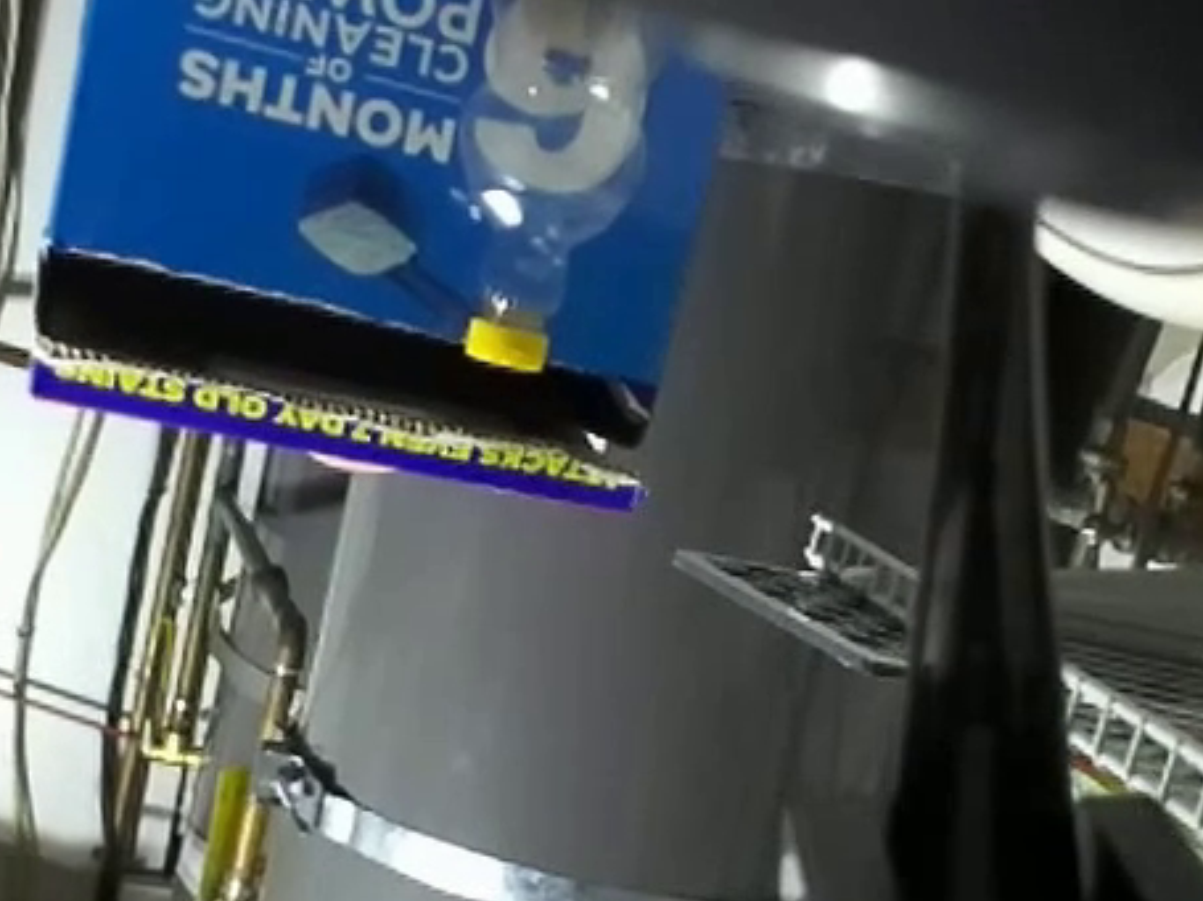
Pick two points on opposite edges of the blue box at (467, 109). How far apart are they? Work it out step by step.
Real span ≈ 29.0 cm
Edge pixels: (84, 37), (715, 156)
Apparent span = √((715 − 84)² + (156 − 37)²) = 642 px
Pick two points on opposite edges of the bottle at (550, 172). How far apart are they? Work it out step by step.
Real span ≈ 8.3 cm
Edge pixels: (460, 154), (634, 190)
Apparent span = √((634 − 460)² + (190 − 154)²) = 178 px
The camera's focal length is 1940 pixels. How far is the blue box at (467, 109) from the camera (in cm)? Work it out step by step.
Distance = focal length × real span ÷ apparent span = 1940 × 29.0 ÷ 642 = 87.6 cm
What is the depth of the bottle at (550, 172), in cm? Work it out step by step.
Distance = focal length × real span ÷ apparent span = 1940 × 8.3 ÷ 178 = 90.5 cm
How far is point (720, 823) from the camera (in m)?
1.401
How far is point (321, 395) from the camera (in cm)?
90.7
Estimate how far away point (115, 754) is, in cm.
245.3
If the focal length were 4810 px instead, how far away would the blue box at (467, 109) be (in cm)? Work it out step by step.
Distance = focal length × real span ÷ apparent span = 4810 × 29.0 ÷ 642 = 217.3 cm
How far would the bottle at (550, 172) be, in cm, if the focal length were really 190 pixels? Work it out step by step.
Distance = focal length × real span ÷ apparent span = 190 × 8.3 ÷ 178 = 8.9 cm
